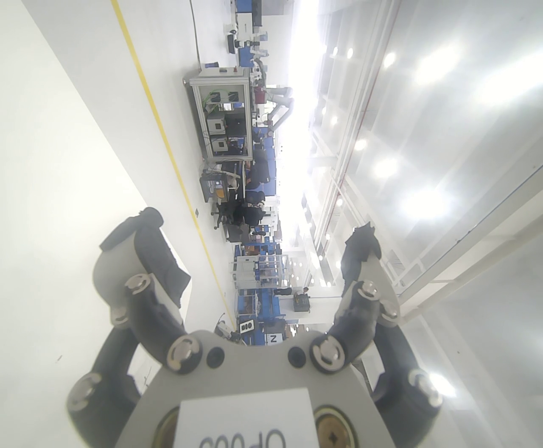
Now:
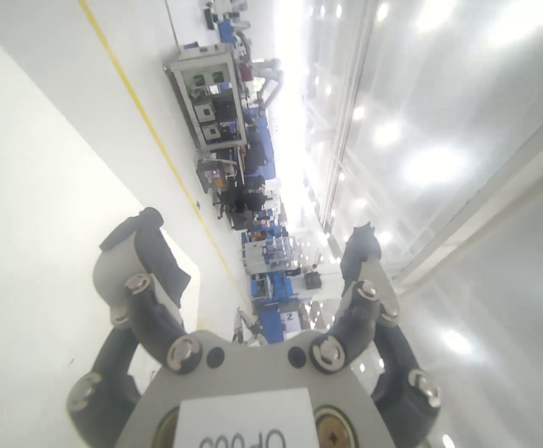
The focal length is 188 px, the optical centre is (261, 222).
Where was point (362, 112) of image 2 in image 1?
[364, 144]
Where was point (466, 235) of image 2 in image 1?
[455, 273]
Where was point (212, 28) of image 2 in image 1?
[233, 52]
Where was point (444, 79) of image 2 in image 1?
[441, 126]
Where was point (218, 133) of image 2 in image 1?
[226, 146]
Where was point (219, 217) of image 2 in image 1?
[216, 227]
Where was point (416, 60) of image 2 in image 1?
[416, 105]
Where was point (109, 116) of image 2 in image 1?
[125, 118]
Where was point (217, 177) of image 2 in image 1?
[219, 188]
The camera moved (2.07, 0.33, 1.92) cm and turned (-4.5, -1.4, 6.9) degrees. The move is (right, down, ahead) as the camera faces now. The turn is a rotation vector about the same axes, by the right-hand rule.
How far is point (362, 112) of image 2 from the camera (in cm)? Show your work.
In image 1: (364, 144)
Lens distortion: small
Corrected for the turn = (364, 144) rotated by (4.5, 1.4, -6.9) degrees = (363, 112)
Shift in x = 363 − 362 = 1 px, too small to triangulate
Depth ≈ 480.4 cm
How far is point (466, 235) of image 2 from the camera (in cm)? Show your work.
In image 1: (455, 273)
Lens distortion: small
Corrected for the turn = (455, 273) rotated by (4.5, 1.4, -6.9) degrees = (466, 235)
Shift in x = 466 − 466 = 0 px, too small to triangulate
Depth ≈ 355.2 cm
